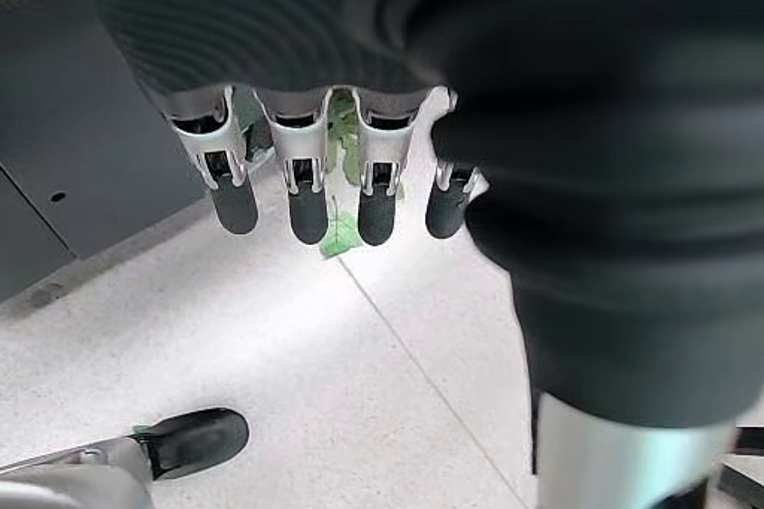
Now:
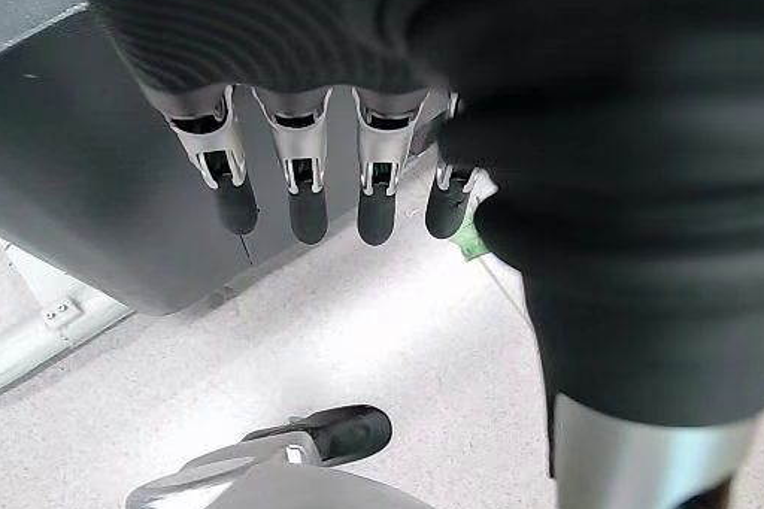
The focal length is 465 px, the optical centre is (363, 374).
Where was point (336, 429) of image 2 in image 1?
[186, 435]
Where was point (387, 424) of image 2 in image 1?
[244, 427]
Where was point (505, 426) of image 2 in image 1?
[365, 420]
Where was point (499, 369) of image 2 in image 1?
[358, 365]
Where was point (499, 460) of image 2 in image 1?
[360, 455]
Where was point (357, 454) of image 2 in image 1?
[211, 460]
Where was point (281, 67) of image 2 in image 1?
on the gripper
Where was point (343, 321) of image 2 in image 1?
[194, 320]
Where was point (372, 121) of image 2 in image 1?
on the gripper
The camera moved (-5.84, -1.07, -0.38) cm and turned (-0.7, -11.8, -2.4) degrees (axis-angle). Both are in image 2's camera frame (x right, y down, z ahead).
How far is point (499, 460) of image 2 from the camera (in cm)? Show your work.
Match in image 1: (360, 455)
Lens distortion: small
With the camera's turn undone = (360, 455) rotated by (0.7, 11.8, 2.4) degrees = (454, 452)
Disparity in x = 454 - 499 = -45 px
Pixels from centre = 454 - 363 = 91 px
Depth = (focal length * move right - pixels from centre * move ahead) / disparity = (465 * (-5.84) - 91 * (-0.38)) / (-45) = (-2715.6 - (-34.58)) / (-45) = -2681.02 / (-45) = 59.6 cm
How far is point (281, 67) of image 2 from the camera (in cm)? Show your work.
Match in image 1: it moves with the camera, so can't triangulate
Depth by eye: about 7.6 cm
